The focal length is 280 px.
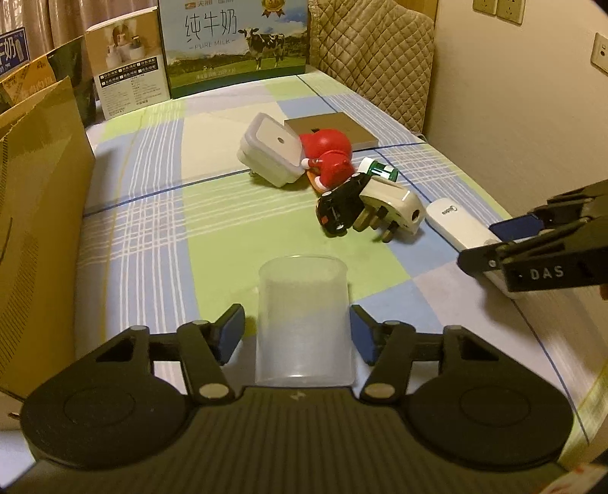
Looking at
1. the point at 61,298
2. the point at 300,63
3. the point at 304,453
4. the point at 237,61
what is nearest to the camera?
the point at 304,453

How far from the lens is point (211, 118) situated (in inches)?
14.47

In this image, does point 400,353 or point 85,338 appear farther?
point 85,338

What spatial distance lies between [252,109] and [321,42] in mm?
336

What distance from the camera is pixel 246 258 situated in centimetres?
20.8

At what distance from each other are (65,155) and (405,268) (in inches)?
13.04

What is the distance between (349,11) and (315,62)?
17.0 cm

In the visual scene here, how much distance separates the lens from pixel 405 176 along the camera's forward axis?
284 millimetres

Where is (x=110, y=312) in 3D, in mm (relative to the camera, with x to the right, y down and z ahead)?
(-136, 52, 170)

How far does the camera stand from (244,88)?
45.3cm

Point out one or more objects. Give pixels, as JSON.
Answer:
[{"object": "clear plastic cup", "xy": [302, 323]}, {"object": "large cardboard box", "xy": [42, 213]}]

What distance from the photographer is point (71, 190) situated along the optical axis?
213 mm

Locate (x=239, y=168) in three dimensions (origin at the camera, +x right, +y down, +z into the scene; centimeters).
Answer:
(-6.1, -7.6, 28.6)

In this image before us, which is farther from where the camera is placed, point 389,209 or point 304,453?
point 389,209

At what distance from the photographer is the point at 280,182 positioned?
0.257 m

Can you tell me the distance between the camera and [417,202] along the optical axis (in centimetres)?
19.2

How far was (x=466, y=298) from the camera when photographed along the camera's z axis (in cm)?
18.2

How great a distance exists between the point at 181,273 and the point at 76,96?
41.6 cm
